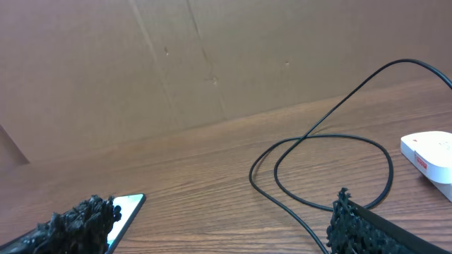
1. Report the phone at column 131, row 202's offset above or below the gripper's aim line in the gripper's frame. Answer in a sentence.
The up/down offset of the phone at column 131, row 202 from the tool axis, in the gripper's own frame, is 24.2 cm down.
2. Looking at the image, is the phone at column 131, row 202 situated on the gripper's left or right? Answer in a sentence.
To line up with the phone at column 131, row 202, the gripper must shift left.
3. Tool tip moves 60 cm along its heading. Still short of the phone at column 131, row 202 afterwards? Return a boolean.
False
